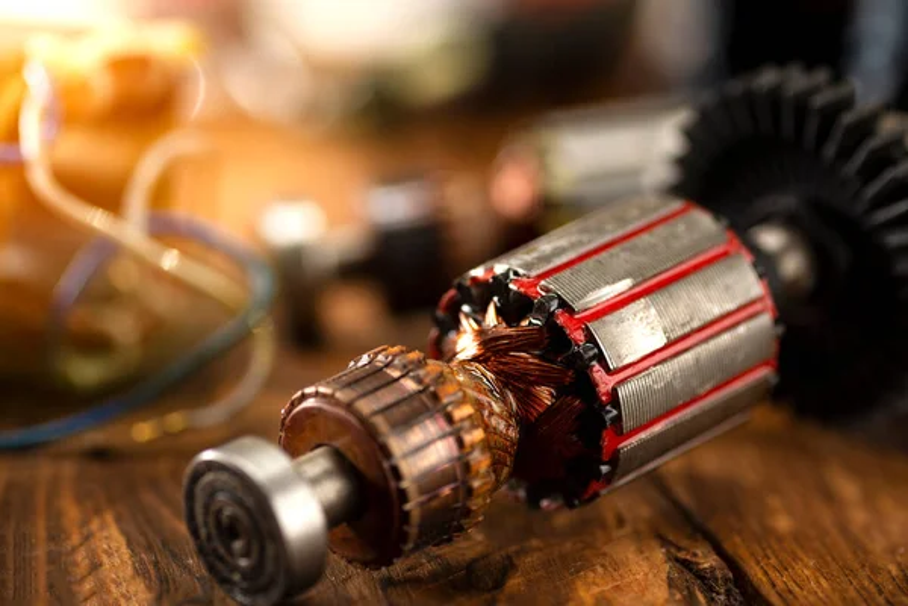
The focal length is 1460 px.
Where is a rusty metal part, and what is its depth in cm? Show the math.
Location: (401, 450)
Opposite edges: (353, 362), (450, 538)
Size in pixels = √((450 - 353)² + (538 - 362)²) = 201 px
Real size ≈ 2.3 cm
Depth = focal length × real size / size in pixels = 1460 × 2.3 / 201 = 16.7 cm
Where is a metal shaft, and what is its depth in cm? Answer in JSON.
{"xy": [332, 484], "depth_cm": 16.2}
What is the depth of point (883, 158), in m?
0.21
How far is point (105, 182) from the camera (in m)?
0.24
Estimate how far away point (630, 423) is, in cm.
17.8
